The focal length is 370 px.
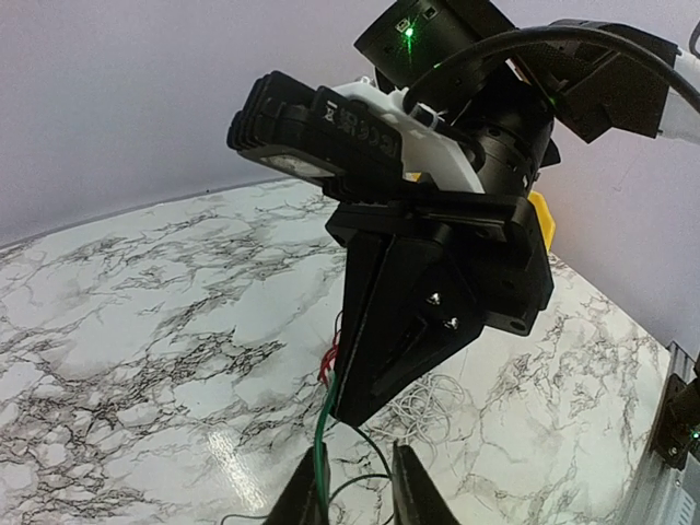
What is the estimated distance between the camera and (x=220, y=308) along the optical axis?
38.9cm

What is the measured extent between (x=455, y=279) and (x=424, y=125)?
0.06 m

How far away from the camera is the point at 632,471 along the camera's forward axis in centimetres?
31.1

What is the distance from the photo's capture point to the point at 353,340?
0.15m

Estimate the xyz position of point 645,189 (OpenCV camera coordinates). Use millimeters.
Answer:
(533, -148, 527)

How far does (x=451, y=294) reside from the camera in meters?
0.15

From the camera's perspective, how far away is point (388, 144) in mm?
115

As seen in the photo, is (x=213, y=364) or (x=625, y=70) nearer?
(x=625, y=70)

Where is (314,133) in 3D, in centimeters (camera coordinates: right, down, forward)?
(-1.2, -3.7, 9.7)

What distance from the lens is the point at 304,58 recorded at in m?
0.55

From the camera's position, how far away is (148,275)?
15.78 inches

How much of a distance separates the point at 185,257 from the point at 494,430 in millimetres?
417

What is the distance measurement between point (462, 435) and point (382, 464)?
89 mm

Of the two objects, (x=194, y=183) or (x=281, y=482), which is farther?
(x=194, y=183)

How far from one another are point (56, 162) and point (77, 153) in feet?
0.11

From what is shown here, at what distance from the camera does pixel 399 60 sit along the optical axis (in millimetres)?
162

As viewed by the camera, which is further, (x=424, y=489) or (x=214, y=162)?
(x=214, y=162)

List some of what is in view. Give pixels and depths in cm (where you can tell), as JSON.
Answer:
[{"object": "thin green cable", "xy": [318, 438]}, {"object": "loose white coil", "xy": [444, 399], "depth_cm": 36.0}]
